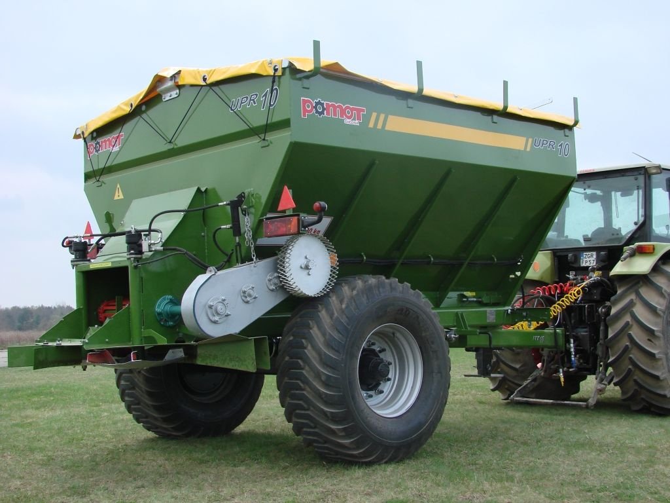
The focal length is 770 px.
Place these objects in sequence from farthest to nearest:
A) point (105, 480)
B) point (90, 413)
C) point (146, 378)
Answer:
point (90, 413) → point (146, 378) → point (105, 480)

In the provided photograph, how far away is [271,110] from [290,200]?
2.07 ft

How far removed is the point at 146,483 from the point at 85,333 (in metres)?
1.39

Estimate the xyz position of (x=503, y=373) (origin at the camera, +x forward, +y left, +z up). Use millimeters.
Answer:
(8383, -1838, -1331)

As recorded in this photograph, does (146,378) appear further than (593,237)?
No

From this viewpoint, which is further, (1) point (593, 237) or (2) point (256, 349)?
(1) point (593, 237)

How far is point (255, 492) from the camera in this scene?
4594 millimetres

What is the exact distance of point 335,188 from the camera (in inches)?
220

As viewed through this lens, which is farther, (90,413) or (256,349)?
(90,413)

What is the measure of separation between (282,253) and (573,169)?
11.1 ft

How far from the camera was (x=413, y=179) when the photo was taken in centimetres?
597

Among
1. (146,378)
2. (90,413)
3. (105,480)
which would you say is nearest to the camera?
(105,480)

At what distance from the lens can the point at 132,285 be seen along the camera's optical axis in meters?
5.14

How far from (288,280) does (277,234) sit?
12.5 inches

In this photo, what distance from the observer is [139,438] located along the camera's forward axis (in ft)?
21.8

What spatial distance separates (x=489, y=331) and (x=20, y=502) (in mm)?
4250

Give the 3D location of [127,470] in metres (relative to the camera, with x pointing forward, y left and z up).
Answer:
(5.31, 1.43, -1.51)

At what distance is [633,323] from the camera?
23.5 ft

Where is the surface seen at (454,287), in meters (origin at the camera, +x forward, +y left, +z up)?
(7.20, -1.12, -0.34)

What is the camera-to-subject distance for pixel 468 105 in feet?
20.5

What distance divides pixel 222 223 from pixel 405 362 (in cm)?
172

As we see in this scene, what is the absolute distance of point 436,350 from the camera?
5.74m

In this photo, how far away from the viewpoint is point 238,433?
6855 millimetres
